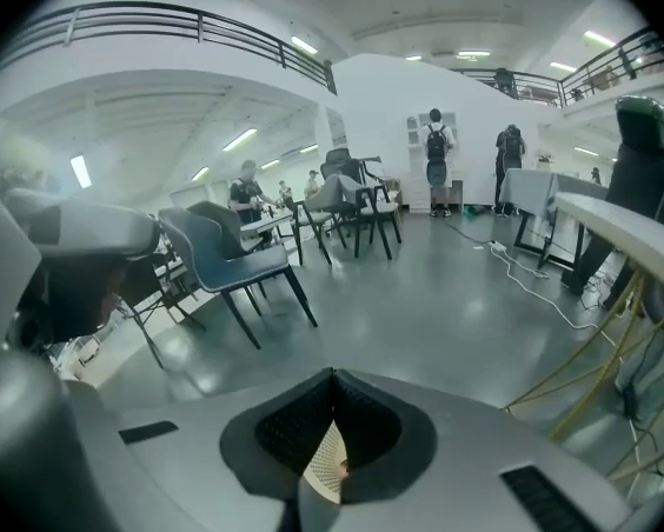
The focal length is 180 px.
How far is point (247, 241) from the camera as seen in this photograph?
58.44 inches

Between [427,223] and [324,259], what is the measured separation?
183.9cm

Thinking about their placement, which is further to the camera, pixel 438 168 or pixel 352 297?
pixel 438 168

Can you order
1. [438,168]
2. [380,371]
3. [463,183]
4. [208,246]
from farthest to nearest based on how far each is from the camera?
[463,183] > [438,168] > [208,246] > [380,371]

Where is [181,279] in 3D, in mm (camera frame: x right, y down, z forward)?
(-1547, 111, 1514)

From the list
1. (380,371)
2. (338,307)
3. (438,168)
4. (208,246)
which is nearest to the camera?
(380,371)

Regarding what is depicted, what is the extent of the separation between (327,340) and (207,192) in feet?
21.685

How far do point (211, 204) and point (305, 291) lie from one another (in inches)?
36.58

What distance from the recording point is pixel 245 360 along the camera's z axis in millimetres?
869

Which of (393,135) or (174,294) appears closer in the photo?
(174,294)

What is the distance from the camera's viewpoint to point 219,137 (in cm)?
331.5

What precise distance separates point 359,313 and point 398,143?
12.937 ft

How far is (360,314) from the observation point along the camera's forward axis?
1.046 m

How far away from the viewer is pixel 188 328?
4.091 ft

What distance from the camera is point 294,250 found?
2608 mm

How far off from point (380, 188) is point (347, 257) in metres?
0.844

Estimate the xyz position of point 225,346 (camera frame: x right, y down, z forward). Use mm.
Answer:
(-704, 519, 995)

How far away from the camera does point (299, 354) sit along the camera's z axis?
85.2 centimetres

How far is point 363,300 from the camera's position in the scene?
1.168m

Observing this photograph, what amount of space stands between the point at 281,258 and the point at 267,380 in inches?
24.01

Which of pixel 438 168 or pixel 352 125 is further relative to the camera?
pixel 352 125

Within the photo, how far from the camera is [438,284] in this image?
1164mm

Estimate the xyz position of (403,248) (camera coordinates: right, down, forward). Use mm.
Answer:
(765, -191, 1844)
